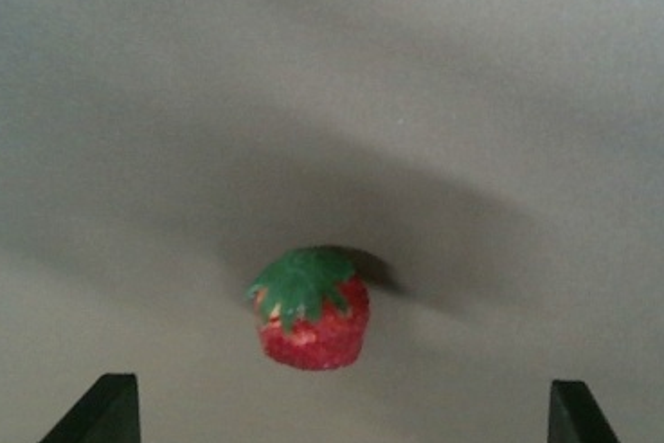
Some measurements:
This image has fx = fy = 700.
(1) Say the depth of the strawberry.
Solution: approximately 18.1 centimetres
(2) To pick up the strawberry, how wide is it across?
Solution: approximately 3.0 centimetres
